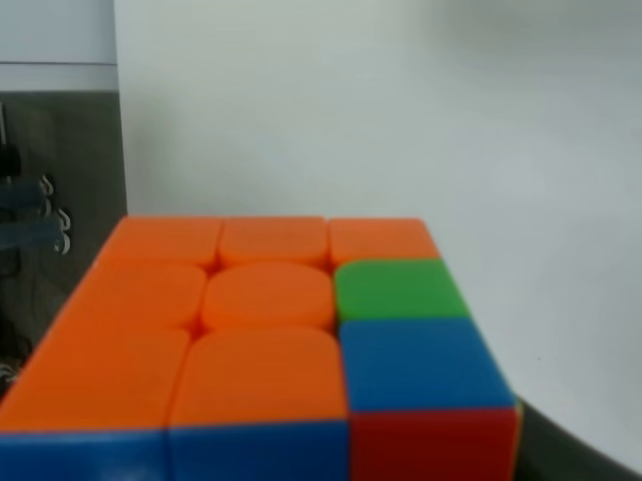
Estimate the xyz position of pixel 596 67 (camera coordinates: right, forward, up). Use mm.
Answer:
(126, 291, 87)

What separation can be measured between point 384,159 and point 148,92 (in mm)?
374

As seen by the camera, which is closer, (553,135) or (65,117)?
(553,135)

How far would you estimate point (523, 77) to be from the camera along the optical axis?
321 mm

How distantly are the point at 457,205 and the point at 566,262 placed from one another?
75 millimetres

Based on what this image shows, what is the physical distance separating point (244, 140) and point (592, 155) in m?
0.322

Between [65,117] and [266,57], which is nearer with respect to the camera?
[266,57]

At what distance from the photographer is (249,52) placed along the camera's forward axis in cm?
51.3

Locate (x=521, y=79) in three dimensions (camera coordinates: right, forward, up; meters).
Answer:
(0.101, 0.323, 0.090)

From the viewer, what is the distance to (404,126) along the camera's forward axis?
1.288 feet

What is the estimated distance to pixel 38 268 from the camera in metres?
2.381

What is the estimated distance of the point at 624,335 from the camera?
11.98 inches

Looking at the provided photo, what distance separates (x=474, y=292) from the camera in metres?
0.373

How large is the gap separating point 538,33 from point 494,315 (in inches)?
6.16

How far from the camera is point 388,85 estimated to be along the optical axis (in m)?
0.397

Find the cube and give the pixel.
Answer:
[272,332]

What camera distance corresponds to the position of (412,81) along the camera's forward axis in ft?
1.247
